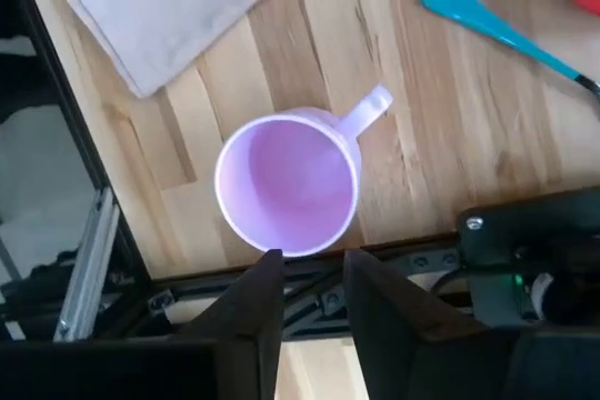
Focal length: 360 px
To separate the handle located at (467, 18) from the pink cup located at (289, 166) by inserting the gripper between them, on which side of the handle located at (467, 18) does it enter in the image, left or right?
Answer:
Left.
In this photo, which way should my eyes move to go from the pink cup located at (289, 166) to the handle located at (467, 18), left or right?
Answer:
Right.
